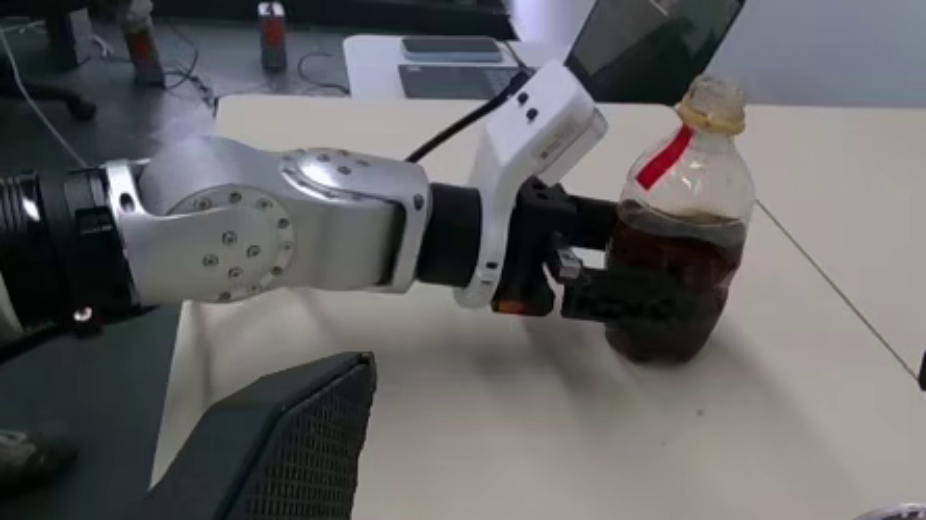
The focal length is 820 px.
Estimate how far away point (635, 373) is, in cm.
42.1
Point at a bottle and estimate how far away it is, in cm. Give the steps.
Pixel: (685, 206)
Endpoints: (649, 360), (716, 79)
Apparent size = √((716 − 649)² + (360 − 79)²) = 289 px
True size ≈ 14.4 cm
Distance from the camera = focal length × true size ÷ apparent size = 820 × 14.4 ÷ 289 = 40.9 cm
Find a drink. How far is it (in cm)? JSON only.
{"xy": [693, 248], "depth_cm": 38.5}
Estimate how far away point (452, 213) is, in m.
0.369
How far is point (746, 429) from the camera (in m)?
0.400
